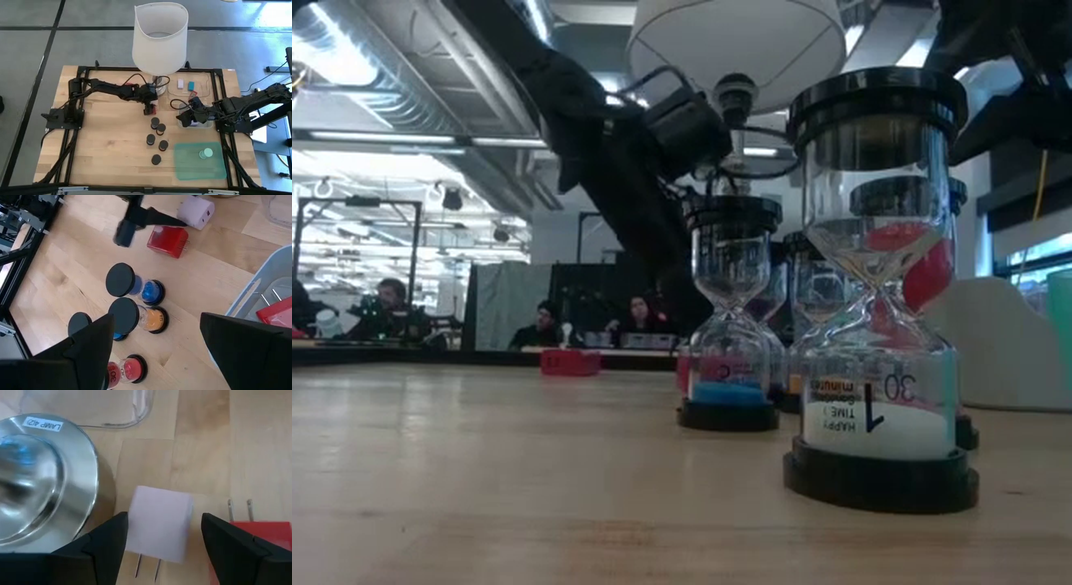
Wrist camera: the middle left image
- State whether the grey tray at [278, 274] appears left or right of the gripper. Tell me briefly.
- Should be right.
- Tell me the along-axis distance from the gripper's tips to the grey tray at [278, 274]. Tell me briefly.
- Still 11.2 cm.
